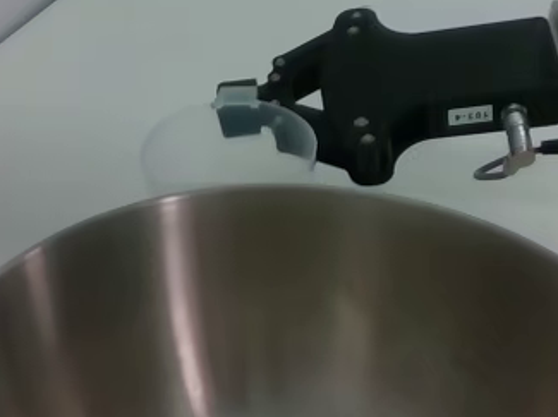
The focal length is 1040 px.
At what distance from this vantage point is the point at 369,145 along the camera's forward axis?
0.42 meters

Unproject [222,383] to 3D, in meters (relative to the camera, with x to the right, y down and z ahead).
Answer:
(-0.020, 0.062, 0.376)

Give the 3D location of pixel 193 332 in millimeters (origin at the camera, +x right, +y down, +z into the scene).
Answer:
(-30, 43, 367)

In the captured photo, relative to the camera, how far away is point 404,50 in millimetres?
421

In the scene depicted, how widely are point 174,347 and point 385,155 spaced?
0.12 metres

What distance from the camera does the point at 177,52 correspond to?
66.4 centimetres

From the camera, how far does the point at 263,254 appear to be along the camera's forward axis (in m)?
0.37

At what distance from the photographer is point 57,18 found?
709 mm

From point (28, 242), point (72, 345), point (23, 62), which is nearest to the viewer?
point (72, 345)

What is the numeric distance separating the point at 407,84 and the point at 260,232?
0.10 metres

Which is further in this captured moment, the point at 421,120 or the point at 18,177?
the point at 18,177

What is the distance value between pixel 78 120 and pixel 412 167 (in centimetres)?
19.0

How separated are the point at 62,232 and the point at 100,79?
32.7cm

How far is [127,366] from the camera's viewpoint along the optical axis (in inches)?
13.85

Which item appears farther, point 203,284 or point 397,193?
point 397,193

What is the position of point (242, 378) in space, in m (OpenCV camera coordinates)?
(-0.013, 0.061, 0.379)

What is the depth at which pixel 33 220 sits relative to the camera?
508 millimetres

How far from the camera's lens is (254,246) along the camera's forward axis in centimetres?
36.8

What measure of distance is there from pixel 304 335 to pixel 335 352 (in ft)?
0.04

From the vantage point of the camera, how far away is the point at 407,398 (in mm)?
375

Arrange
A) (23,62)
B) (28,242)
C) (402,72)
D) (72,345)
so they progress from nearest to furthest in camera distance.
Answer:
(72,345), (402,72), (28,242), (23,62)

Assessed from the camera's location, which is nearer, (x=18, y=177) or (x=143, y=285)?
(x=143, y=285)

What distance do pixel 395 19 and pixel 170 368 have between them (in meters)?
0.41
